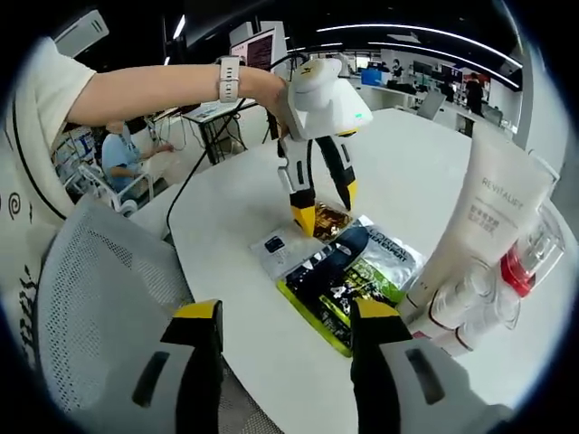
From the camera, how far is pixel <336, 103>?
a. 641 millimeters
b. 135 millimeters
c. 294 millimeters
b

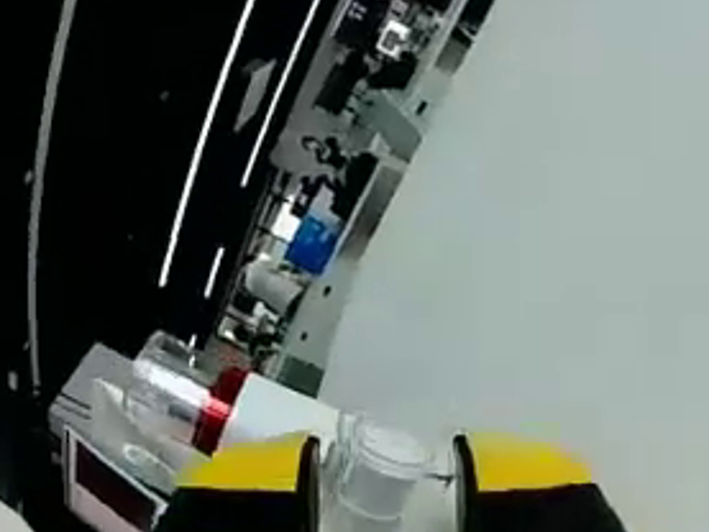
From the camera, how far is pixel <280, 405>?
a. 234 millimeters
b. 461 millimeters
a

